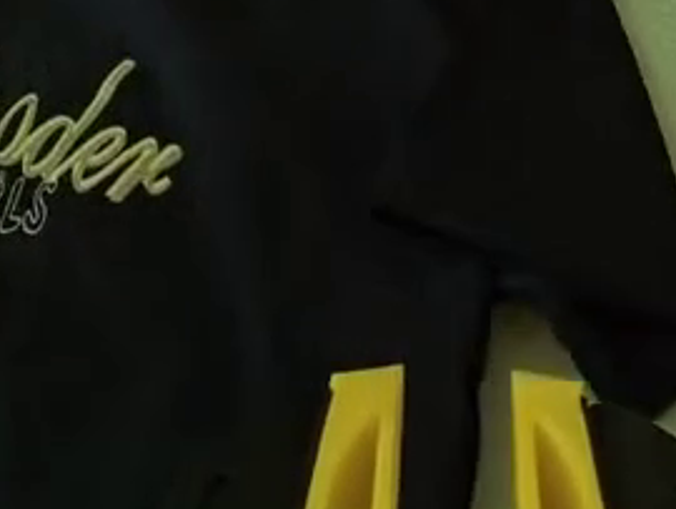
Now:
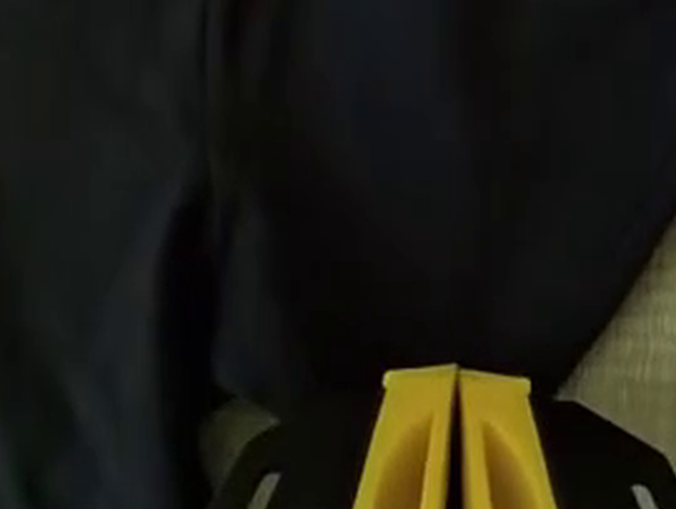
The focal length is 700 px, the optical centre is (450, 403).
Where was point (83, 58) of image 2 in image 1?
[402, 7]
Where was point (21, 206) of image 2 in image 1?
[315, 117]
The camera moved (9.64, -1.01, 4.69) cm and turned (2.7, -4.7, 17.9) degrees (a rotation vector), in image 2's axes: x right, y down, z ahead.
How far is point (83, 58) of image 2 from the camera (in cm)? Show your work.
Same point in image 1: (402, 7)
Lens distortion: too large to triangulate
Depth by eye ≈ 23.3 cm
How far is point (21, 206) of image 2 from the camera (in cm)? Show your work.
Same point in image 1: (315, 117)
Lens distortion: too large to triangulate
Depth by eye ≈ 22.6 cm
